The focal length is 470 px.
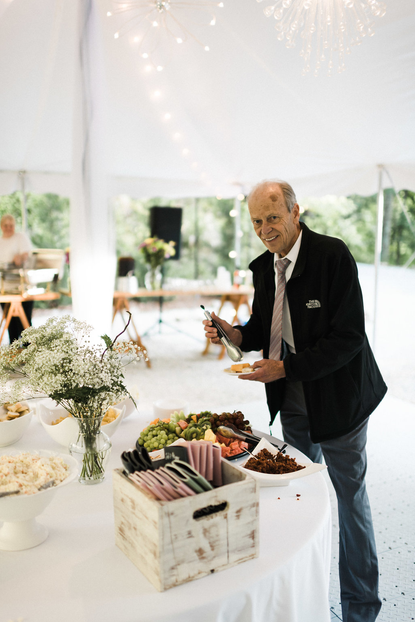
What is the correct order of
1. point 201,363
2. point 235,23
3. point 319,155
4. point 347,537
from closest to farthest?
point 347,537, point 235,23, point 319,155, point 201,363

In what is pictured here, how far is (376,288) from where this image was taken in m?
4.87

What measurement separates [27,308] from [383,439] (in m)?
4.11

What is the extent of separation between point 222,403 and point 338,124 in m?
2.54

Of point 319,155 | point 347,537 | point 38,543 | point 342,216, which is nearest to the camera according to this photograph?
point 38,543

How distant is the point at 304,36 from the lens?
208cm

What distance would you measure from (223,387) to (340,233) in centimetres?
890

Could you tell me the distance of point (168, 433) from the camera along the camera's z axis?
1.41m

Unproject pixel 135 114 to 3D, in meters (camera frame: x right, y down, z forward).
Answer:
(-0.69, -1.88, 4.47)

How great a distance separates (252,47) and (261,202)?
76.9 inches

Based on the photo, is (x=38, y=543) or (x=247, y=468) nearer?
(x=38, y=543)

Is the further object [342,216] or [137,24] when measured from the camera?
[342,216]

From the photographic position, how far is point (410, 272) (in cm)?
992

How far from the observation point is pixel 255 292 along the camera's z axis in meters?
1.84

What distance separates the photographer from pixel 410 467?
9.99ft

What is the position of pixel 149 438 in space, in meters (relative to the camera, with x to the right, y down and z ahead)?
(-0.17, 0.38, 1.40)

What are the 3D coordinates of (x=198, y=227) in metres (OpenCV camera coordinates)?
(-0.22, -2.07, 11.50)

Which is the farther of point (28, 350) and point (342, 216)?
point (342, 216)

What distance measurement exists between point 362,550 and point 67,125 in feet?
15.3

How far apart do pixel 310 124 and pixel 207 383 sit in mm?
2636

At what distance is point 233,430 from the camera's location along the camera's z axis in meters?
1.43

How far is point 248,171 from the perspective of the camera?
5610 millimetres

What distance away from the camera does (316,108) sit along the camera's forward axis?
3.55m
